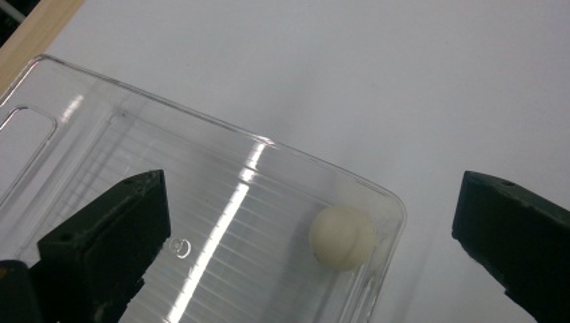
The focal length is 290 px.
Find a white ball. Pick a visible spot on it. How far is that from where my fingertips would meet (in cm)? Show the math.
Where the fingertips would meet: at (309, 181), depth ≈ 11.4 cm
White ball: at (342, 237), depth ≈ 18.8 cm
Ahead = object depth − fingertip depth = 18.8 − 11.4 = 7.4 cm
Right of the fingertips ≈ 2.7 cm
Down from the fingertips ≈ 4.1 cm
Straight-line distance = √(ahead² + right² + down²) = √(7.4² + 2.7² + 4.1²) = 8.9 cm
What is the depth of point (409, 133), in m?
0.229
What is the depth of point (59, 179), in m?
0.262
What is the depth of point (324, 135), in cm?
23.9
